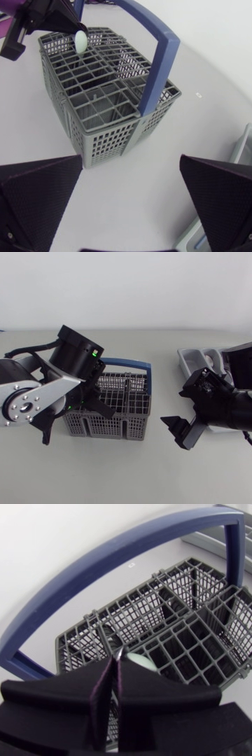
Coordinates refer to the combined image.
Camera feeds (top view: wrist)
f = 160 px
[INFO] pixel (197, 96) camera depth (mm): 508
[INFO] which farther pixel (228, 67) or pixel (205, 167): pixel (228, 67)
[INFO] pixel (105, 195) depth estimate (mm): 304
[INFO] pixel (228, 67) / pixel (197, 96) distance (mm): 299
[INFO] sensor-to-pixel (246, 108) distance (mm): 548
[INFO] depth at pixel (121, 218) (mm): 263
[INFO] range to pixel (33, 182) (mm): 53
